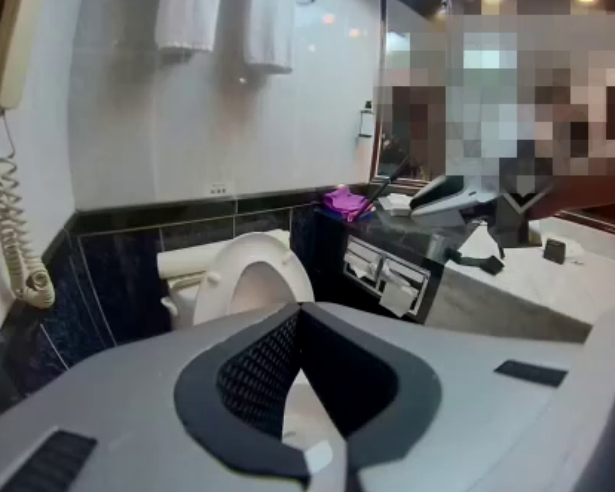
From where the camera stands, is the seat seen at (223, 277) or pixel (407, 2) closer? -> It looks like the seat seen at (223, 277) is nearer.
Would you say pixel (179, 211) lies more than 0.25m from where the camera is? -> yes
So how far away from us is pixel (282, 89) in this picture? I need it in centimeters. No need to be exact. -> Approximately 62cm.
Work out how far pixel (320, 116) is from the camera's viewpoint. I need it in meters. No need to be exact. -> I'd estimate 0.75m.
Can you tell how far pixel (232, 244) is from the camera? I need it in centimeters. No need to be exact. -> That's 54cm.
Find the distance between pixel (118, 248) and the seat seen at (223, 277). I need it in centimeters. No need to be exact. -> Approximately 33cm.
